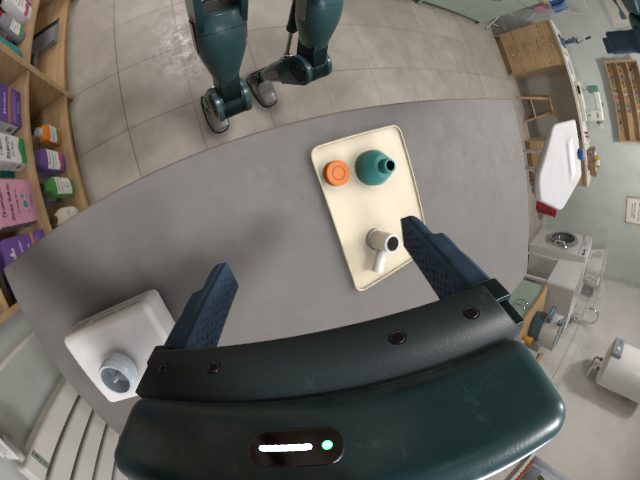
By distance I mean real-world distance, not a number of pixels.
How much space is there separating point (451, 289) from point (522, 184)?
75.8cm

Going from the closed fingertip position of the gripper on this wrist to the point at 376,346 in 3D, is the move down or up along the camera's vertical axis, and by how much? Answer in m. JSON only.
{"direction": "down", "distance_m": 0.017}

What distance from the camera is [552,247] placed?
82.54 inches

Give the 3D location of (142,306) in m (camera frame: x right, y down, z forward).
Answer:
(-0.185, 0.069, 0.207)

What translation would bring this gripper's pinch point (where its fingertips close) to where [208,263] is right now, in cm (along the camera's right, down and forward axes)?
(-13.3, 2.0, 13.1)

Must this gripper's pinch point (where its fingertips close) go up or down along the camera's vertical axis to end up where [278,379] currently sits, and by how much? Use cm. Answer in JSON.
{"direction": "down", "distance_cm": 2.5}

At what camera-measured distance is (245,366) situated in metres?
0.058

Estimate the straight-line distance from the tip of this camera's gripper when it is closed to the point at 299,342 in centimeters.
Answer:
9.2

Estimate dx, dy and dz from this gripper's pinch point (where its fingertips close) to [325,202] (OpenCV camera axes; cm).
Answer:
(1.1, -5.8, 17.3)

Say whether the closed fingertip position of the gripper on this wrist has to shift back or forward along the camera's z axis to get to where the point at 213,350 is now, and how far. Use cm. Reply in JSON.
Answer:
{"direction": "back", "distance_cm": 8.7}

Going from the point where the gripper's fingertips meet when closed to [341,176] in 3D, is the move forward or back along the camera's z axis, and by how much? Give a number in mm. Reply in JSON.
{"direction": "forward", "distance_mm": 161}

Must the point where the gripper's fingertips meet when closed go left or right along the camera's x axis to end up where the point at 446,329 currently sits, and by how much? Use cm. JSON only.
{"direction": "right", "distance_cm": 3.4}

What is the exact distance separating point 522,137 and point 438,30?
162.5 centimetres

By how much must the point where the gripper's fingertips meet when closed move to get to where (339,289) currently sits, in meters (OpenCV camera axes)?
(0.032, 0.064, 0.209)

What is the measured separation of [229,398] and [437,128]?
0.479 metres

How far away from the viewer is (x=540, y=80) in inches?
68.54

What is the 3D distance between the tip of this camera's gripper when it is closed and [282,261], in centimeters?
17.5

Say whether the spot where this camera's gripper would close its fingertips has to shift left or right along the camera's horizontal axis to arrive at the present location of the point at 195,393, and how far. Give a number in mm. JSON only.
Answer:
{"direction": "left", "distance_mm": 30}

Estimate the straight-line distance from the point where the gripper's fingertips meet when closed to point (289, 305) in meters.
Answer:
0.204

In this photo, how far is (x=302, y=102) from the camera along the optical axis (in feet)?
3.601
